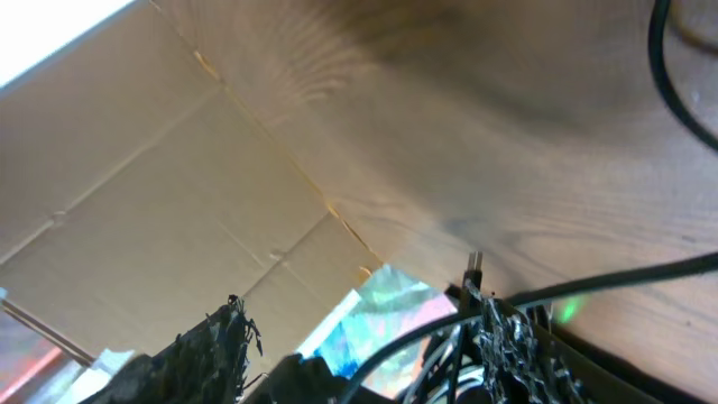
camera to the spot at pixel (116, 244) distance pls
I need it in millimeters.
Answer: 746 millimeters
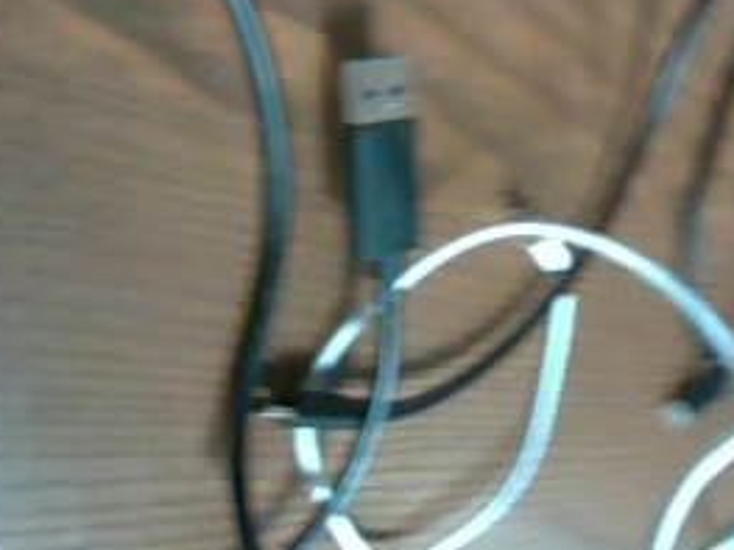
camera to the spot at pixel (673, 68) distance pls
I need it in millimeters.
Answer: 263 millimeters
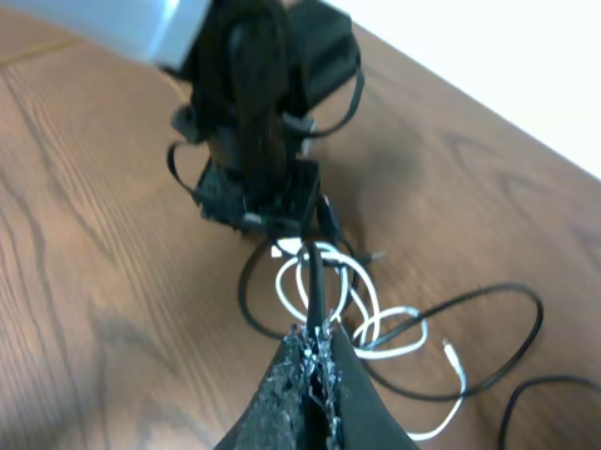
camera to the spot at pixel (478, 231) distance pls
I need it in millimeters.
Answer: 458 millimeters
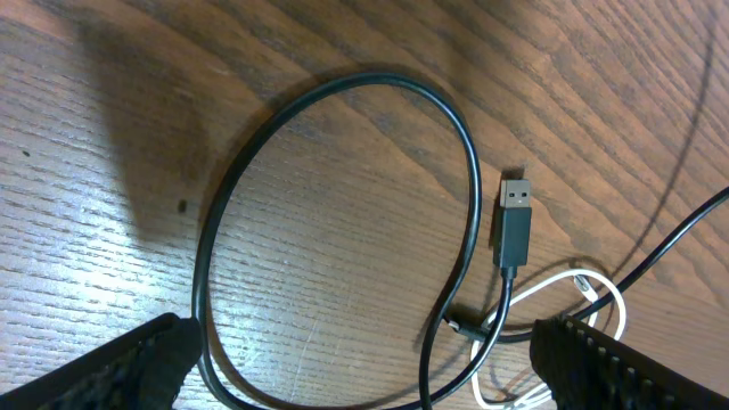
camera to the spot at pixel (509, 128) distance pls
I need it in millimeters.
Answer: 158 millimeters
